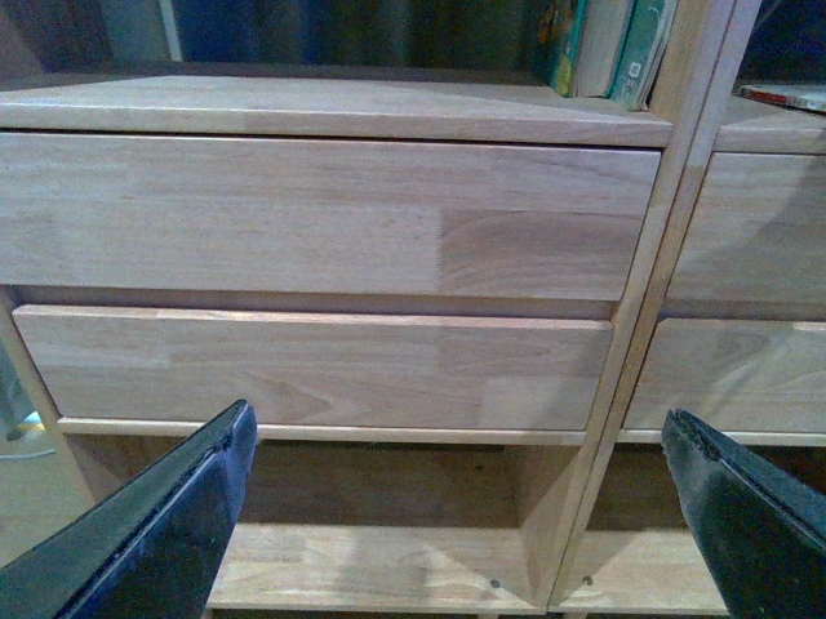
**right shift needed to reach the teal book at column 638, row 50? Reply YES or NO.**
YES

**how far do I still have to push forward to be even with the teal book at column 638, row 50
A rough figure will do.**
About 0.38 m

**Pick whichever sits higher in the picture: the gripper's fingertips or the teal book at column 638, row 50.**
The teal book at column 638, row 50

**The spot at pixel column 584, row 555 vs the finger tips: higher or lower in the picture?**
Lower

